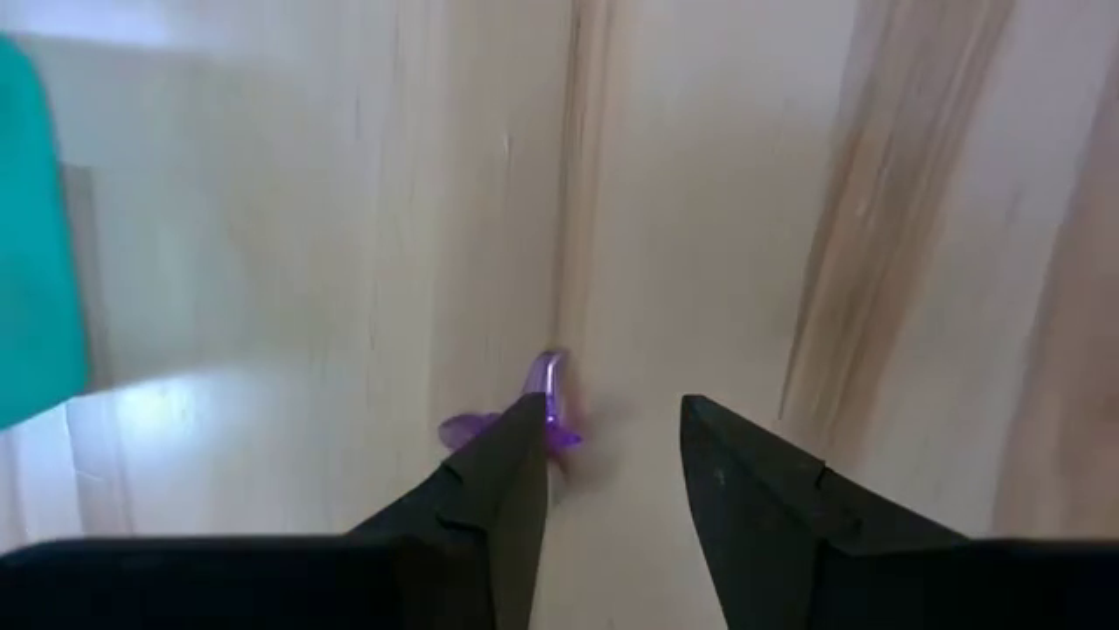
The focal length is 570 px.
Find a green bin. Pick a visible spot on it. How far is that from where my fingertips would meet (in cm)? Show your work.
Where the fingertips would meet: at (617, 419), depth ~ 11.0 cm
Green bin: at (35, 263), depth ~ 16.1 cm
Forward = object depth - fingertip depth = 16.1 - 11.0 = 5.1 cm
Right of the fingertips ~ -16.2 cm
Down from the fingertips ~ -3.5 cm
Distance = sqrt(forward**2 + right**2 + down**2) = sqrt(5.1**2 + (-16.2)**2 + (-3.5)**2) = 17.3 cm
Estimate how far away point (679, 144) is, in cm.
12.2
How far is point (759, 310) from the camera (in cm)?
12.5
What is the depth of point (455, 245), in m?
0.14
